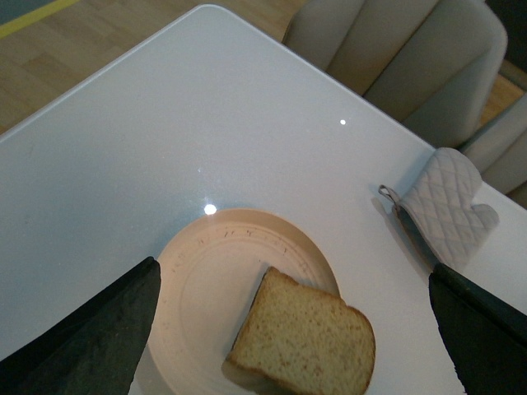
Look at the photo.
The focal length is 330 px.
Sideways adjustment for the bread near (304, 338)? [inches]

Right: 1.3 inches

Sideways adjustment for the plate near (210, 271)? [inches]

Left: 2.7 inches

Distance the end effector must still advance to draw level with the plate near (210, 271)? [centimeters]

20.6 centimeters

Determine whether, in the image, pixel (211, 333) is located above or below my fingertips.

Below

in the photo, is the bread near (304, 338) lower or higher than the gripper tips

Lower

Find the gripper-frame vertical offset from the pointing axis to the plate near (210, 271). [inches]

Down: 7.3 inches

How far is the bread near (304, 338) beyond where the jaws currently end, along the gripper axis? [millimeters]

143 millimeters

